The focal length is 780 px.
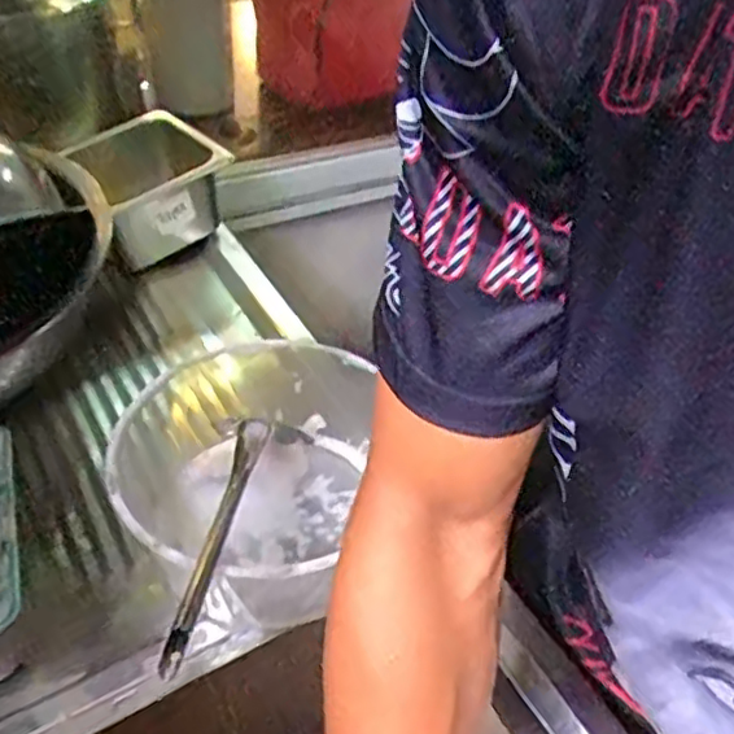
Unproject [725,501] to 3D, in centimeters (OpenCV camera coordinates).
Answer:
(14.3, 5.3, 31.2)

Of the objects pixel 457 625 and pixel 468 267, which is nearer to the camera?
pixel 468 267

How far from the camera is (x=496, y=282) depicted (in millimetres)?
284

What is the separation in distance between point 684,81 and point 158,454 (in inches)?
29.47

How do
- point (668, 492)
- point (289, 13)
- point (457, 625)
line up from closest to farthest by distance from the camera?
1. point (668, 492)
2. point (457, 625)
3. point (289, 13)

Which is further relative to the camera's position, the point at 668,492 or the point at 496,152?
the point at 668,492

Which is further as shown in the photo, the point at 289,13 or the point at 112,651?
the point at 289,13

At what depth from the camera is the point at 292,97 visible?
4.243ft

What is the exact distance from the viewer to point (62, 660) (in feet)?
1.807

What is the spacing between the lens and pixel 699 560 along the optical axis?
1.106 feet

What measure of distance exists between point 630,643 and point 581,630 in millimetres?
170

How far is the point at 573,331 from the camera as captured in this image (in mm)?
290

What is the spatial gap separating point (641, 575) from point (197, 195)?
63.4 centimetres

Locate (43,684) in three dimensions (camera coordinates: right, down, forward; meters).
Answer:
(-0.223, 0.218, 0.540)

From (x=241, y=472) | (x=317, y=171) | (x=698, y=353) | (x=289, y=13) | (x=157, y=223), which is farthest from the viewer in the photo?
(x=289, y=13)

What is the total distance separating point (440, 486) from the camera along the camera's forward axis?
34.7cm

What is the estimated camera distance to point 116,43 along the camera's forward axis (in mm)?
1005

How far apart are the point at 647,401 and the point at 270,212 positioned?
868 millimetres

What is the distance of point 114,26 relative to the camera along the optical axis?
998 mm

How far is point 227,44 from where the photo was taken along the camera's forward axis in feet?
4.583

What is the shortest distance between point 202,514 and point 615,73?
0.536 m

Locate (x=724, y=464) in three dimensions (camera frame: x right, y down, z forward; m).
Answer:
(0.138, 0.038, 0.303)

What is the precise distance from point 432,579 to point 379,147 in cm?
94.2
